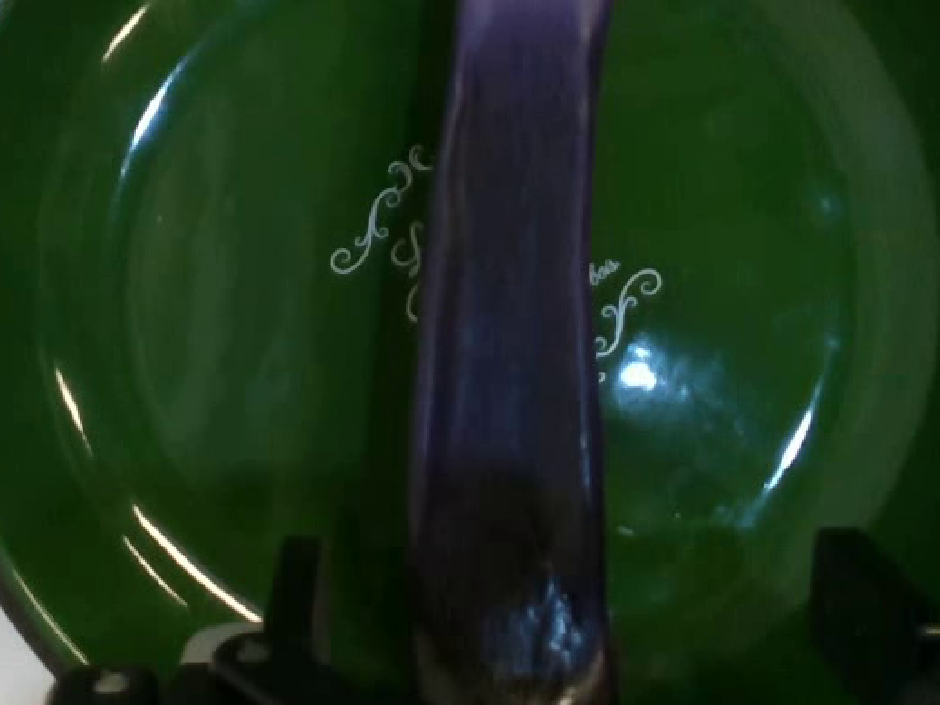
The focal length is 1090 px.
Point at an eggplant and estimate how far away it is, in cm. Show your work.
Pixel: (508, 537)
Edge pixels: (419, 342), (593, 342)
Size in the image = 593 − 419 = 174 px
Actual size ≈ 3.2 cm
Distance = focal length × actual size / size in the image = 1090 × 3.2 / 174 = 20.0 cm
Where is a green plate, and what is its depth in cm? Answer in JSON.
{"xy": [169, 234], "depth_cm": 24.0}
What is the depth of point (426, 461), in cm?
20.0
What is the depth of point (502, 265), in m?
0.201
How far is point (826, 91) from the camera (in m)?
0.229
